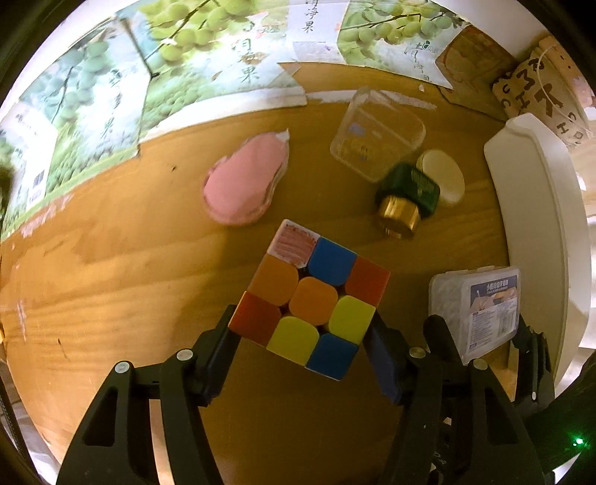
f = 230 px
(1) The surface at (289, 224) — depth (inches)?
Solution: Around 3.9 inches
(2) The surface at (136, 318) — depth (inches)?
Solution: Around 5.4 inches
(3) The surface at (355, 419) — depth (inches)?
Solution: Around 5.8 inches
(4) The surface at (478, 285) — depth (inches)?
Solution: Around 4.2 inches
